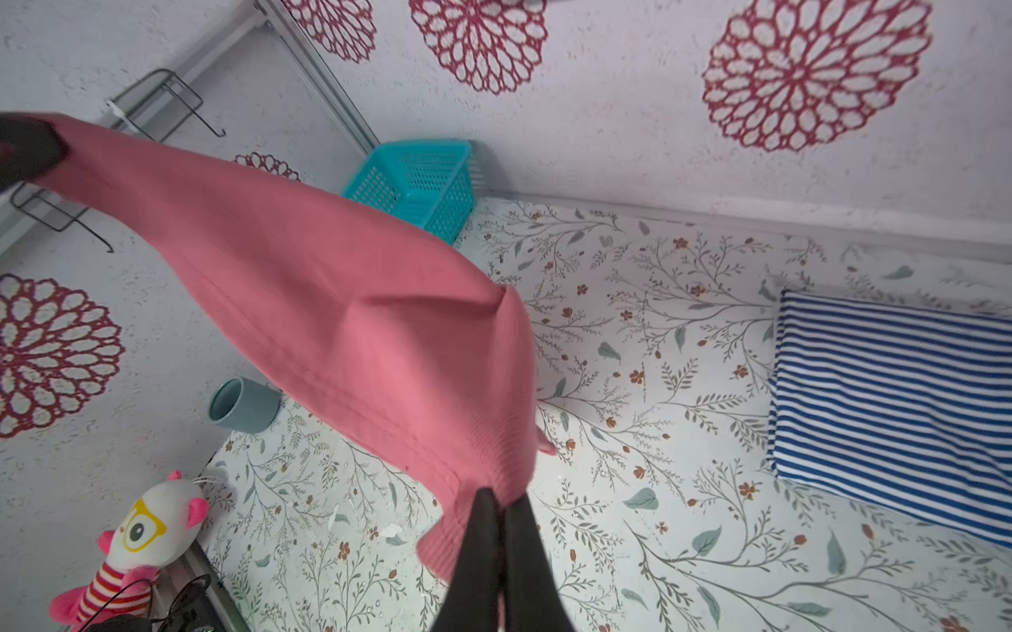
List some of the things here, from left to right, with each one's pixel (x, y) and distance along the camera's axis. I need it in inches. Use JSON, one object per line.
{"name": "black wire rack", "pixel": [153, 108], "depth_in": 19.7}
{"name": "stuffed toy", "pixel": [162, 524], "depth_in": 19.7}
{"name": "gray cup", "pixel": [242, 404], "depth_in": 22.3}
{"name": "teal plastic basket", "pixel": [426, 185], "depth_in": 30.1}

